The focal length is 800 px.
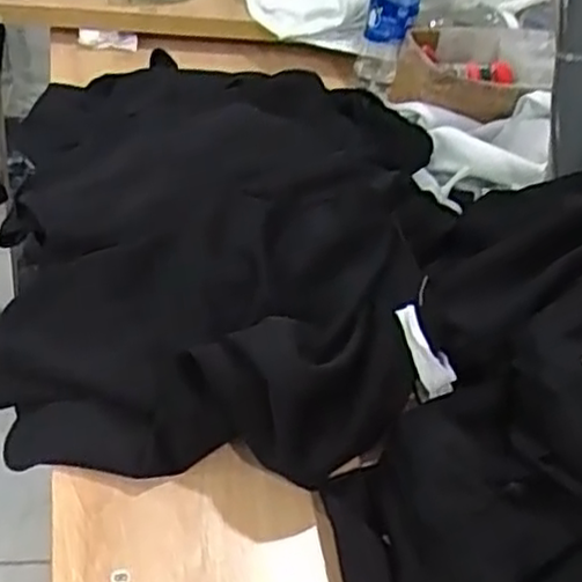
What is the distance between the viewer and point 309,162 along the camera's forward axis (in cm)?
71.5

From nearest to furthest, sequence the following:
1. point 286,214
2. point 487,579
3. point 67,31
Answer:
point 487,579, point 286,214, point 67,31

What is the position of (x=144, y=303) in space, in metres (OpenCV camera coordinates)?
(-0.114, 0.010, 0.619)

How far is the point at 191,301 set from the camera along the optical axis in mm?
617

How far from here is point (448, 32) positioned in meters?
0.968

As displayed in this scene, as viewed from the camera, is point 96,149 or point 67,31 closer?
point 96,149

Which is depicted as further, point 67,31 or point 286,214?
point 67,31

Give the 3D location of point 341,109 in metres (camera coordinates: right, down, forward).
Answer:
(0.055, -0.197, 0.863)

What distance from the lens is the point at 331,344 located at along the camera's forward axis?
1.819ft

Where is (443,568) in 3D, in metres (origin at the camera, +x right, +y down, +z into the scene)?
(0.087, 0.158, 0.470)

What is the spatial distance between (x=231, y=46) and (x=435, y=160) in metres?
0.367

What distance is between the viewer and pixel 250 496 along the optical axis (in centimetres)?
54.1

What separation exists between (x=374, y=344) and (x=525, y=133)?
0.416 meters

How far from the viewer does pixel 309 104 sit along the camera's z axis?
0.874 m

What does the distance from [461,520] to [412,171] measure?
38.5cm

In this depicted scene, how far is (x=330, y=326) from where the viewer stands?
1.886 ft

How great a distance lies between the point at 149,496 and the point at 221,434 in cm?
6.1

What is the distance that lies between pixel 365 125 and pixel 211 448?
1.319 ft

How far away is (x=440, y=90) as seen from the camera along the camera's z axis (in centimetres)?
87.2

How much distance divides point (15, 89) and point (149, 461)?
202.3cm

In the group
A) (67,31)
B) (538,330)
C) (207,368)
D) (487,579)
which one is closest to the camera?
(487,579)

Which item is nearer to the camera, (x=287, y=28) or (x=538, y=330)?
(x=538, y=330)

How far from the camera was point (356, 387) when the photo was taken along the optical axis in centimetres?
55.6
